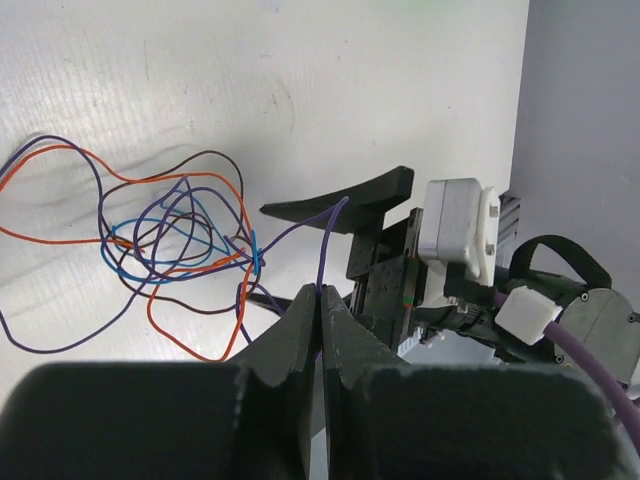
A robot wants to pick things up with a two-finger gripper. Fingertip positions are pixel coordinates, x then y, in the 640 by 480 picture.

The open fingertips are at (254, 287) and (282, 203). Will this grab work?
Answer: Yes

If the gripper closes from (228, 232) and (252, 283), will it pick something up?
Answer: Yes

